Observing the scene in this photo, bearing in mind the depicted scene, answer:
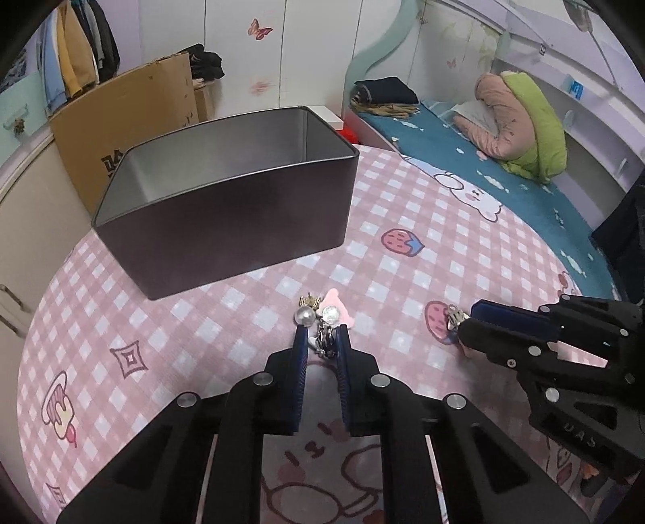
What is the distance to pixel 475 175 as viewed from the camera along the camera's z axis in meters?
0.863

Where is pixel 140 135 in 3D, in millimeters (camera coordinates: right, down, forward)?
(-531, -388, 493)

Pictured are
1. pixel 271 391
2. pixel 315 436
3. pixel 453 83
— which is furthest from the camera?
pixel 453 83

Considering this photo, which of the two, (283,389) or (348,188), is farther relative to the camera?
(348,188)

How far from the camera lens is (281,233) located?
13.9 cm

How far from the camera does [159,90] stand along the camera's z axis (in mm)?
417

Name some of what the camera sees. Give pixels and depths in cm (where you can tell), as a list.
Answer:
- pink checked cartoon tablecloth (403, 258): 17.0 cm
- dark rectangular metal tin (226, 225): 11.8 cm
- brown cardboard box (129, 120)

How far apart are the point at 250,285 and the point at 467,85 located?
6.784ft

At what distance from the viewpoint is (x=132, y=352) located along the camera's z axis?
113mm

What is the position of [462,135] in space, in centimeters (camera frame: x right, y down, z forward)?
(81.6, -79.2, 114.5)

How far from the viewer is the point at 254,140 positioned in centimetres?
17.5

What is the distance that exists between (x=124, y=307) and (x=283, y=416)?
0.462 feet

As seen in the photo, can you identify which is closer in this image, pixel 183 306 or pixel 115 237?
pixel 115 237

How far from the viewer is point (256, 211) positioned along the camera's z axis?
11.9 cm

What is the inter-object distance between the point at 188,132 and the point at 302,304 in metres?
0.150

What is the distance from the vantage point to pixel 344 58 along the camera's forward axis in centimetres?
102.9

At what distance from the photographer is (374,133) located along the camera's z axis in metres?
1.053

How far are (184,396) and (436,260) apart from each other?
0.175m
